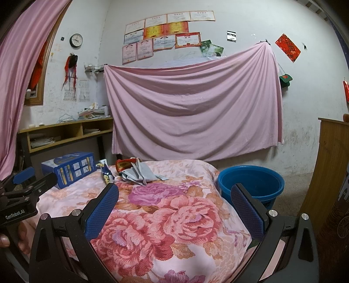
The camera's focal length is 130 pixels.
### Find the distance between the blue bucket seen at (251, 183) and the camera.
The camera is 0.518 m from the blue bucket seen at (251, 183).

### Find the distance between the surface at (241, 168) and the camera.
The camera is 0.536 m from the surface at (241, 168).

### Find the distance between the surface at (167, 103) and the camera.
The camera is 1.231 m from the surface at (167, 103).

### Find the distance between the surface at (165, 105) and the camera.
The camera is 1.234 m from the surface at (165, 105).

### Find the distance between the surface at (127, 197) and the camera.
The camera is 0.276 m from the surface at (127, 197).

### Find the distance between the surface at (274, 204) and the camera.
The camera is 0.779 m from the surface at (274, 204).

